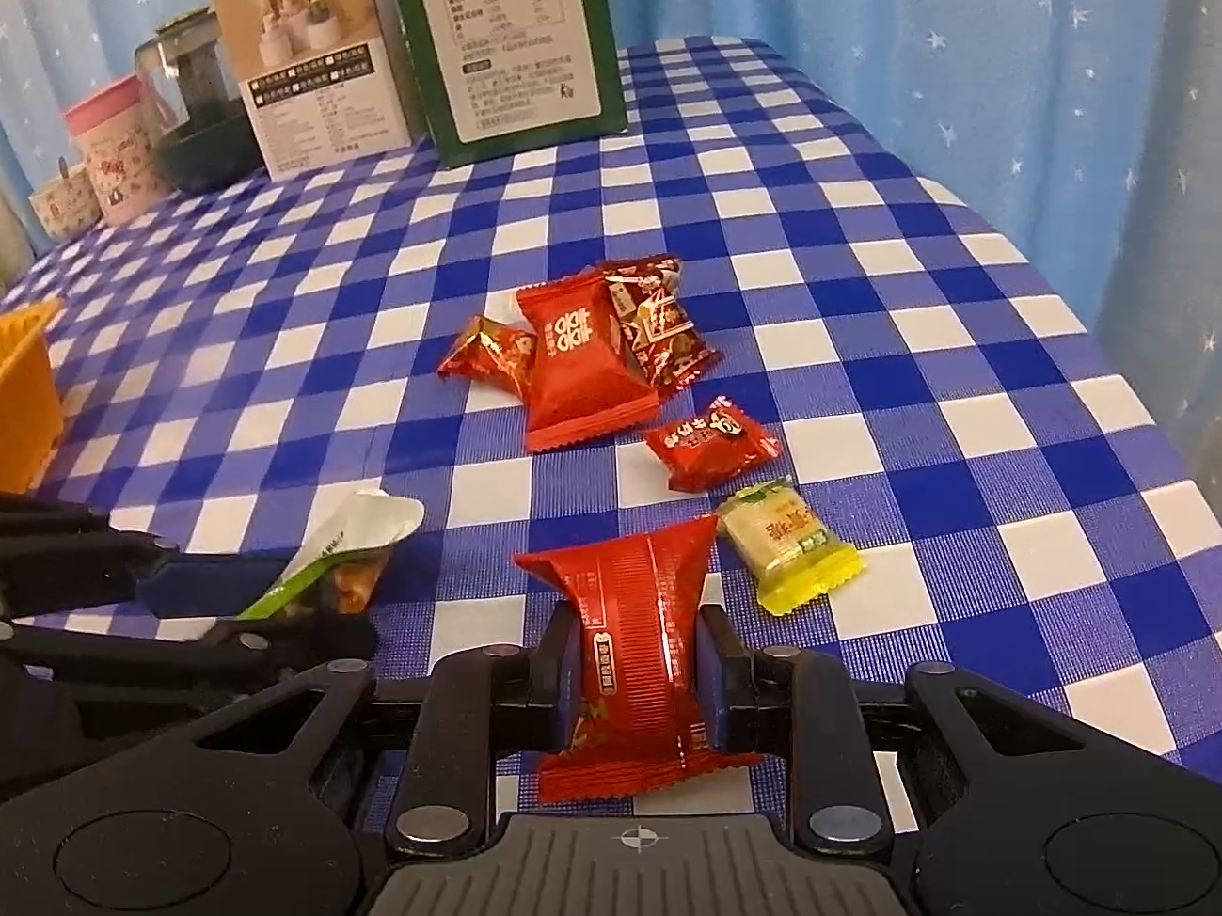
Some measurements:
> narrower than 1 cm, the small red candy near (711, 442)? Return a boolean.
false
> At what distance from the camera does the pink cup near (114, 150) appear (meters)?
About 0.495 m from the camera.
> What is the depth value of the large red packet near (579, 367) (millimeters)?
About 236 mm.
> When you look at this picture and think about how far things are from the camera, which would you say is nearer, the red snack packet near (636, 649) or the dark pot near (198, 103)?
It's the red snack packet.
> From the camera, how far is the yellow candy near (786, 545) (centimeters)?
18.8 cm.
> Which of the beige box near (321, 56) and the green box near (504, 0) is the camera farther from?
The beige box is more distant.
